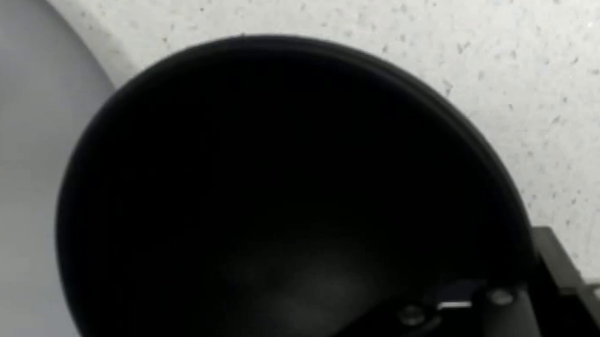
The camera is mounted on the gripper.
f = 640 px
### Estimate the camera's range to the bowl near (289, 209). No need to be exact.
20 centimeters

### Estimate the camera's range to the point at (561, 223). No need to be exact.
24 centimeters

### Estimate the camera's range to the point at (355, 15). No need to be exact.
25 centimeters

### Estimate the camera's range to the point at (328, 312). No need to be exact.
20 centimeters

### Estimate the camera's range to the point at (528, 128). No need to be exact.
24 centimeters

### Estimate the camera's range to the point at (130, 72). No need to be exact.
28 centimeters

